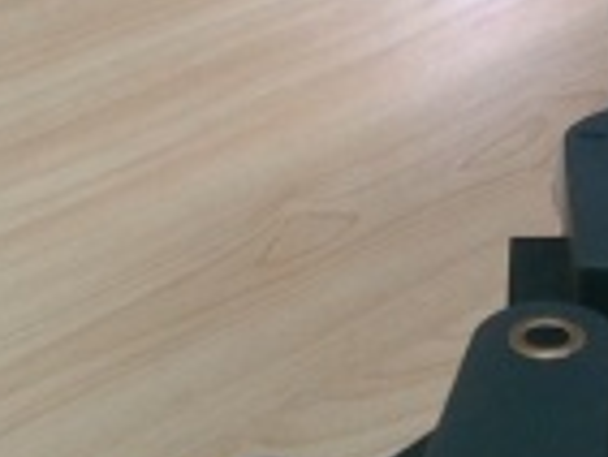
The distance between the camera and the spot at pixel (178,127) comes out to 0.327 meters.
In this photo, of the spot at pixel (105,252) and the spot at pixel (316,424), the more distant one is the spot at pixel (105,252).
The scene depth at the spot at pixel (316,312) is 0.274 meters.
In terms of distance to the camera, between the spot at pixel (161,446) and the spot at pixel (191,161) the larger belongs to the spot at pixel (191,161).
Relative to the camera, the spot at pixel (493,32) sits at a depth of 0.339 meters.
